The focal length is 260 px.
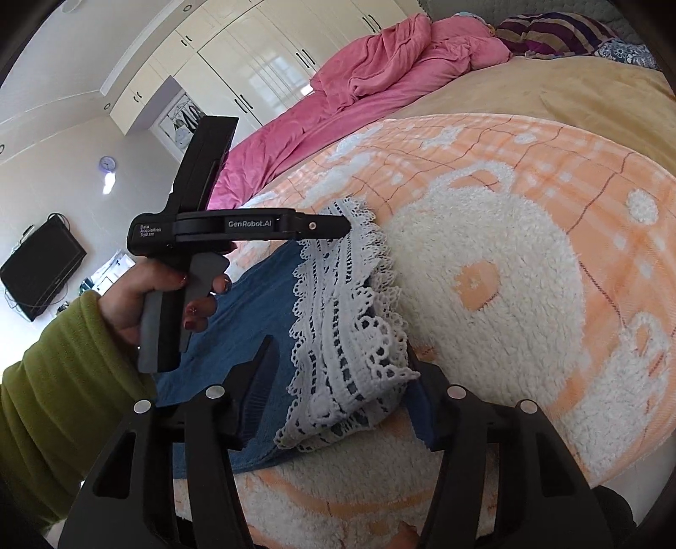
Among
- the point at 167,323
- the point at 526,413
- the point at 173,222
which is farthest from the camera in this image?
the point at 167,323

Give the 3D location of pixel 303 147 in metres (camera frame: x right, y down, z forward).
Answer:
(-0.100, -0.415, 0.745)

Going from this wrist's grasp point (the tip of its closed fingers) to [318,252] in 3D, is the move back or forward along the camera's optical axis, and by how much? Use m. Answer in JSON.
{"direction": "forward", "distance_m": 0.065}

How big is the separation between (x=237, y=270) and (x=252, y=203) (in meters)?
0.28

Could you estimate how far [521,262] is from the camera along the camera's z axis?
100 millimetres

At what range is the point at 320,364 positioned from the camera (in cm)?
11.3

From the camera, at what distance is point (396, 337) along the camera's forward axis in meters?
0.10

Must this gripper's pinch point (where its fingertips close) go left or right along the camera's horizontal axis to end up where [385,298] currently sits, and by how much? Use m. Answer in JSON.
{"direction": "right", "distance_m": 0.022}

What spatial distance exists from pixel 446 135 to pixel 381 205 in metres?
0.15

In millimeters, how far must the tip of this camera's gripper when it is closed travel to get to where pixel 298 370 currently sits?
24

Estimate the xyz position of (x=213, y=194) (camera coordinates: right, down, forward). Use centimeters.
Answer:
(-46.4, -31.7, 87.1)

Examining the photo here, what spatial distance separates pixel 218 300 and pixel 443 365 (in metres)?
0.26

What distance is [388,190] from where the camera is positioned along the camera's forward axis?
0.24 m

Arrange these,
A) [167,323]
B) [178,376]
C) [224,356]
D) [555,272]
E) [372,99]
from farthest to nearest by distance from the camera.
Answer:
1. [372,99]
2. [178,376]
3. [224,356]
4. [167,323]
5. [555,272]

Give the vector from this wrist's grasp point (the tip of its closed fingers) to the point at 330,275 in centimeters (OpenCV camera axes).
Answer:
(-0.4, -3.8, 2.8)

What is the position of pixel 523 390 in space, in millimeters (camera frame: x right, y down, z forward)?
(68, 41, 69)

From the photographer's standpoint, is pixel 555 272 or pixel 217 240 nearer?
pixel 555 272

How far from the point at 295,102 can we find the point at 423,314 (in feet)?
9.20

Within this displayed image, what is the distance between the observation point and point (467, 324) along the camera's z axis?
0.329ft

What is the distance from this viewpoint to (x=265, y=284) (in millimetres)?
230

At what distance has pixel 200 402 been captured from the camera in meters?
0.07

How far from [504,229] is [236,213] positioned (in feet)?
0.52

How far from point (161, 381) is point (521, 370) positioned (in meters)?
0.34

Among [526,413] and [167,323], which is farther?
[167,323]

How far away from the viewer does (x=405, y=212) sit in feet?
0.63

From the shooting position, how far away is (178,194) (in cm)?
14.8

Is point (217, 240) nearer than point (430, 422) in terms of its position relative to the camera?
No
